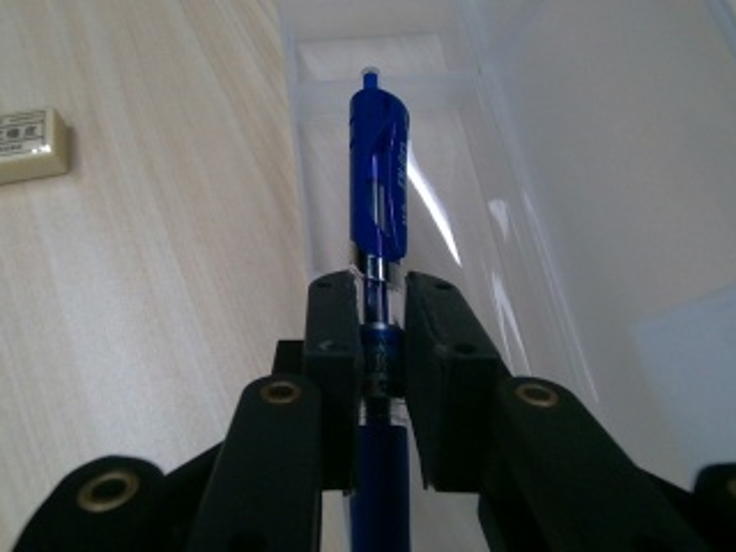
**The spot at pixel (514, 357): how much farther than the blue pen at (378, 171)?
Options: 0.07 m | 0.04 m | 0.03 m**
0.07 m

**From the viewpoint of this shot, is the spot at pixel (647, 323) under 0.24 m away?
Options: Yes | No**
Yes

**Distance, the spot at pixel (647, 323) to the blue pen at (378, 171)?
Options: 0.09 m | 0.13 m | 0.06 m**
0.09 m

